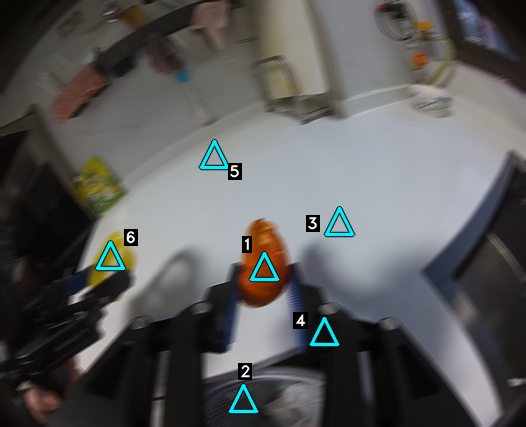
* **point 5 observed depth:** 443 mm
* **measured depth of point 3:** 202 mm
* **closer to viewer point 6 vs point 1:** point 1
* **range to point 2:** 116 mm
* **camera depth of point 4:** 67 mm
